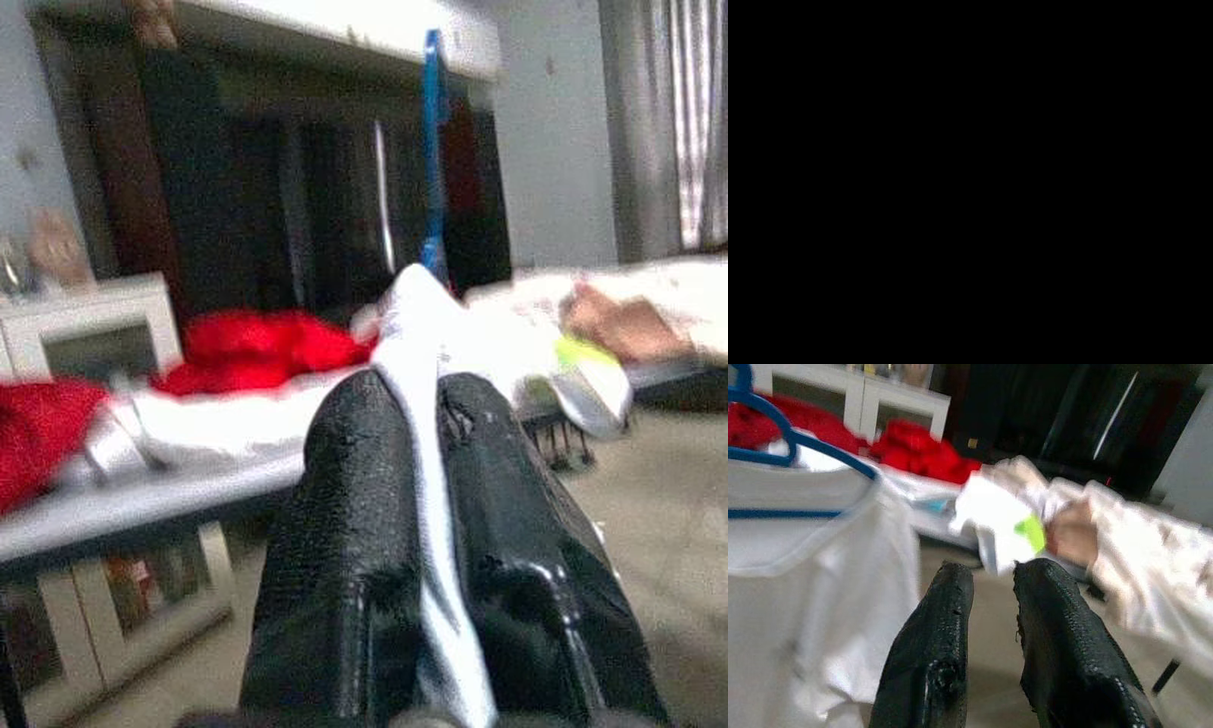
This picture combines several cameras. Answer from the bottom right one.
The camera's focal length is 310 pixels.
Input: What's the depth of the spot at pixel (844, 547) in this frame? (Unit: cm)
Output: around 29 cm
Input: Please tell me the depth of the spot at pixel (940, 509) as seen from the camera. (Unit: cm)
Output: around 47 cm
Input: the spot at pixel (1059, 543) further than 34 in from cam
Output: no
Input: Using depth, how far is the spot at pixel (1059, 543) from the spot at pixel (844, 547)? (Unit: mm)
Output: around 286 mm
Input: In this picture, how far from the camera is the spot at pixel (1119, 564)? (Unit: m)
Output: around 0.42 m
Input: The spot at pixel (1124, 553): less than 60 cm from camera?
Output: yes
